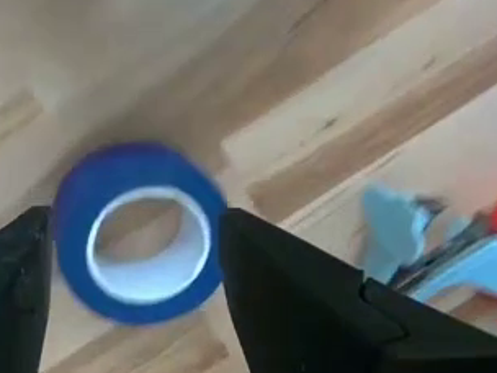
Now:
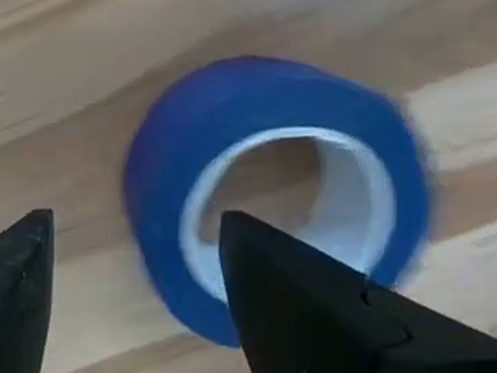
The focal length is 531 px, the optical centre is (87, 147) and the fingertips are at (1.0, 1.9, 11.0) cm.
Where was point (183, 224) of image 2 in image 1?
[88, 257]
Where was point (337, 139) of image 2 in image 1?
[171, 194]
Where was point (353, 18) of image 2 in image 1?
[171, 106]
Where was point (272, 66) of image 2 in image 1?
[126, 150]
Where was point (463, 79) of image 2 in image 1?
[252, 125]
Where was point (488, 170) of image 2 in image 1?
[286, 176]
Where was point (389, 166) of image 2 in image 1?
[204, 208]
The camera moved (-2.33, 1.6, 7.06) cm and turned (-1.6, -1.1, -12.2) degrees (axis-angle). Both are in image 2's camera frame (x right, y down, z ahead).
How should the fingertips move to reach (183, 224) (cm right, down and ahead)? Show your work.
In image 1: (88, 257)
Lens distortion: small
With the camera's turn undone = (88, 257) rotated by (1.6, 1.1, 12.2) degrees = (77, 241)
Disparity in x = 77 - 183 = -106 px
Pixels from centre = 77 - 87 = -10 px
Depth = (focal length × move right - pixels from centre × move ahead) / disparity = (531 × (-2.33) - (-10) × 7.06) / (-106) = (-1237.23 - (-70.6)) / (-106) = -1166.63 / (-106) = 11.0 cm
Right of the camera = (x - centre x) × depth / focal length = (183 - 87) × 11.0 / 531 = 2.0 cm
Down from the camera = (y - centre y) × depth / focal length = (224 - 147) × 11.0 / 531 = 1.6 cm
From the fingertips = (right, down, depth) - fingertips = (2.0, 1.6, 11.0) - (1.0, 1.9, 11.0) = (1.0, -0.3, 0.0) cm
If I closed now, would that point be between the fingertips? yes
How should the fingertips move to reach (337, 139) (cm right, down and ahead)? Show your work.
In image 1: (171, 194)
Lens distortion: small
With the camera's turn undone = (171, 194) rotated by (1.6, 1.1, 12.2) degrees = (171, 197)
Disparity in x = 171 - 337 = -166 px
Pixels from centre = 171 - 87 = 84 px
Depth = (focal length × move right - pixels from centre × move ahead) / disparity = (531 × (-2.33) - 84 × 7.06) / (-166) = (-1237.23 - 593.04) / (-166) = -1830.27 / (-166) = 11.0 cm
Right of the camera = (x - centre x) × depth / focal length = (337 - 87) × 11.0 / 531 = 5.2 cm
Down from the camera = (y - centre y) × depth / focal length = (139 - 147) × 11.0 / 531 = -0.2 cm
From the fingertips = (right, down, depth) - fingertips = (5.2, -0.2, 11.0) - (1.0, 1.9, 11.0) = (4.2, -2.1, 0.0) cm
If I closed now, would that point be between the fingertips? no
